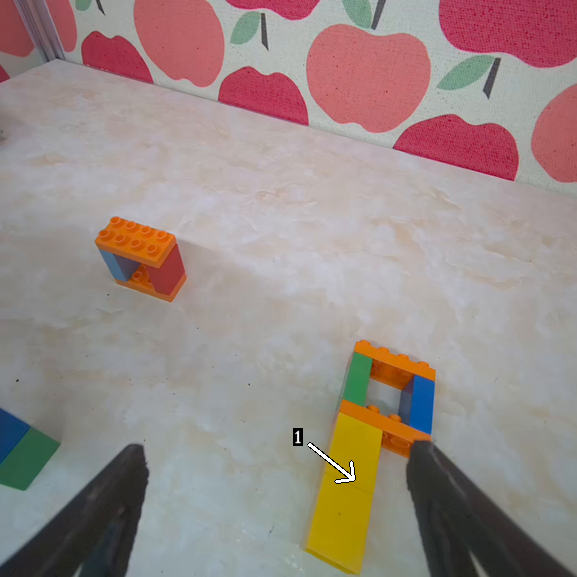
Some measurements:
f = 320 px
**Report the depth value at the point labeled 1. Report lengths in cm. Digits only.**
21.0

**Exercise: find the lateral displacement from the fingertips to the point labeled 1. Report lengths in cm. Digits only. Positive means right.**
5.0

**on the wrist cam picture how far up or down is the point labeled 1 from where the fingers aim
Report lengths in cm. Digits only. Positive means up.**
-11.5

